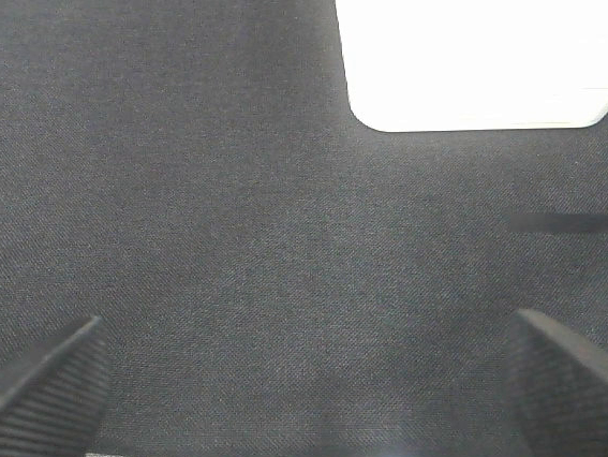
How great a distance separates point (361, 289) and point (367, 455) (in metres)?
0.09

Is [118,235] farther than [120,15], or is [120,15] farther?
[120,15]

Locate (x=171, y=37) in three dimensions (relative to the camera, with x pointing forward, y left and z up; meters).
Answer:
(0.443, 0.110, 0.159)

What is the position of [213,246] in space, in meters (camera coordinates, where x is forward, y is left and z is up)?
(0.345, 0.058, -0.011)

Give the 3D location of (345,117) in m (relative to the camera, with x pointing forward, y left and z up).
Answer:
(0.396, -0.031, 0.083)

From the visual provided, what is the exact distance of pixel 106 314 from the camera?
0.32 metres

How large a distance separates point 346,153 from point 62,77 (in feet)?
0.76

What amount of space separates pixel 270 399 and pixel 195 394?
0.04 metres

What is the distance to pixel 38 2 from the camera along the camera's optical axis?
1.533 feet

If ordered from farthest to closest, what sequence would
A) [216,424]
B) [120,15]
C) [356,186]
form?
[120,15] → [356,186] → [216,424]

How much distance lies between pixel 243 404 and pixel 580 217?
242 millimetres

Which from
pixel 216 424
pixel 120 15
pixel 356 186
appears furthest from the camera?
pixel 120 15

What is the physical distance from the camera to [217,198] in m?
0.36

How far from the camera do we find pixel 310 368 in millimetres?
305

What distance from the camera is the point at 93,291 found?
33.1 cm

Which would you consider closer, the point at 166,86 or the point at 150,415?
the point at 150,415

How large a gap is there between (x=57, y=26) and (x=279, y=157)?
0.772 feet

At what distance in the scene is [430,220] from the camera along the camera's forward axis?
35.1cm

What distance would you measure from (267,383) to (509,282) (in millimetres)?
157

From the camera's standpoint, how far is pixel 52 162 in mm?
380

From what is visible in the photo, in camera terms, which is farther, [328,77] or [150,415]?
[328,77]

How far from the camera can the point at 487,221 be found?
35.0cm

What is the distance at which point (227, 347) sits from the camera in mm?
312
